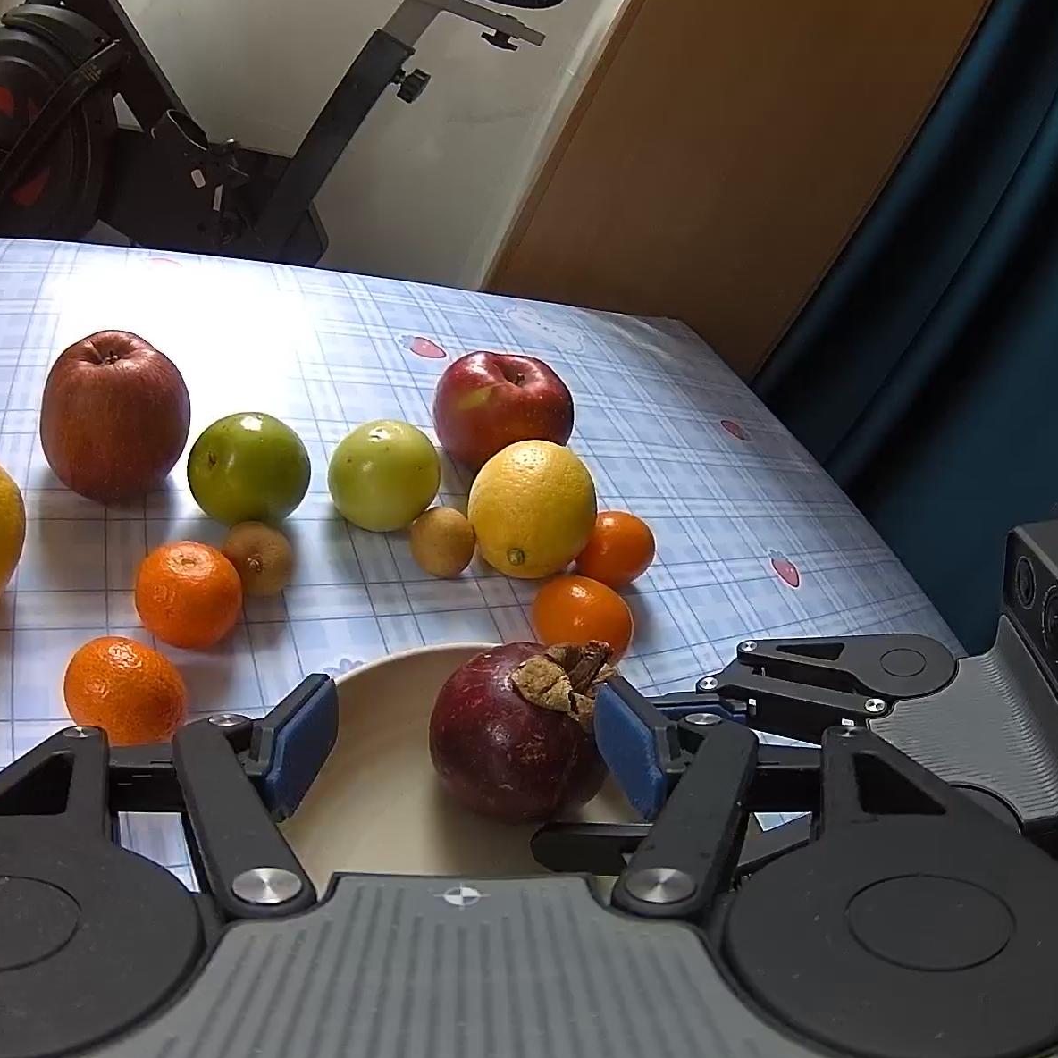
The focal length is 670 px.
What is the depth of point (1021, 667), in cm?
14.5
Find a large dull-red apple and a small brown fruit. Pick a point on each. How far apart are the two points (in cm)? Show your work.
Large dull-red apple: at (494, 398), depth ~ 30.5 cm
Small brown fruit: at (256, 548), depth ~ 22.9 cm
Offset across the image ~ 11.0 cm
Depth offset = 30.5 - 22.9 = 7.6 cm
Total distance = sqrt(offset across the image**2 + depth offset**2) = sqrt(11.0**2 + 7.6**2) = 13.4 cm
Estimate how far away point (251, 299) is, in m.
0.387
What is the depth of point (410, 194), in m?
1.188
